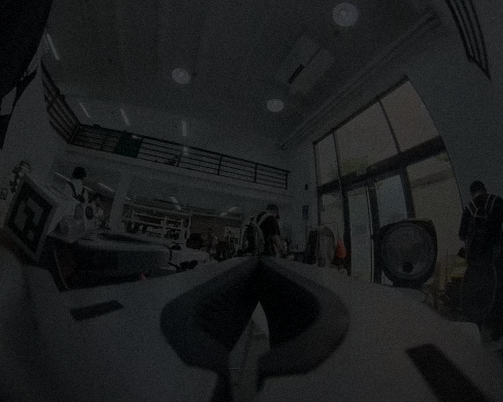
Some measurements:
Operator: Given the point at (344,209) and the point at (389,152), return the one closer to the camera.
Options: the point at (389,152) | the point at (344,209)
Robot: the point at (389,152)
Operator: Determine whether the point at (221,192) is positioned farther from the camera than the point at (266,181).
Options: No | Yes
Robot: No
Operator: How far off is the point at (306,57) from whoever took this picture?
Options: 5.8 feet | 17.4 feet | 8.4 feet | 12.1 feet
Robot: 8.4 feet
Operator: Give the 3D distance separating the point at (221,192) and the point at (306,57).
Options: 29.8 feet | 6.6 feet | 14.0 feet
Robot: 14.0 feet
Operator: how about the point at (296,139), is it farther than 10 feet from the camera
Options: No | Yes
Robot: Yes
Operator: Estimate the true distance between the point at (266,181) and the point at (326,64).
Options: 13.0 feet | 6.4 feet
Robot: 13.0 feet
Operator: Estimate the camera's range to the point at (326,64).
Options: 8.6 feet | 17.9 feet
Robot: 8.6 feet
